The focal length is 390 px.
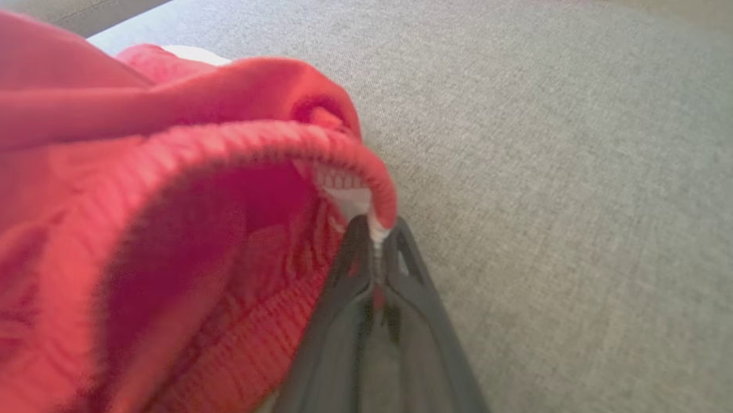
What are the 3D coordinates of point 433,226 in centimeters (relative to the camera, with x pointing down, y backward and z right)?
(0.6, -11.5, 2.0)

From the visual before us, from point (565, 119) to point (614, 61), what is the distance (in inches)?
2.33

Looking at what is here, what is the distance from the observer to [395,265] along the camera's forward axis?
8.7 cm

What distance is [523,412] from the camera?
0.085 m

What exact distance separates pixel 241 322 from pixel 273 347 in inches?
0.41

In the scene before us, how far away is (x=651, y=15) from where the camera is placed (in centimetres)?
20.9

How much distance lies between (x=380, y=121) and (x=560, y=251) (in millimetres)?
77

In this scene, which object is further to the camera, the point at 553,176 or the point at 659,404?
the point at 553,176

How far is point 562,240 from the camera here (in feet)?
0.368

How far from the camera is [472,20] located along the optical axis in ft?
0.656

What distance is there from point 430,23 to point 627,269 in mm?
152

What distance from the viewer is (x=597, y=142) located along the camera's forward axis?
0.456ft

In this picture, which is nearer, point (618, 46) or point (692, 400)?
point (692, 400)

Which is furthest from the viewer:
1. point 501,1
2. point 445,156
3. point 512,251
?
point 501,1

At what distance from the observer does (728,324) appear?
0.098 metres

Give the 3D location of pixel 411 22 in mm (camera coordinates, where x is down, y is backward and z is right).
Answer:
(-97, -199, 24)

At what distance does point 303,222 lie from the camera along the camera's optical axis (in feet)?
0.344
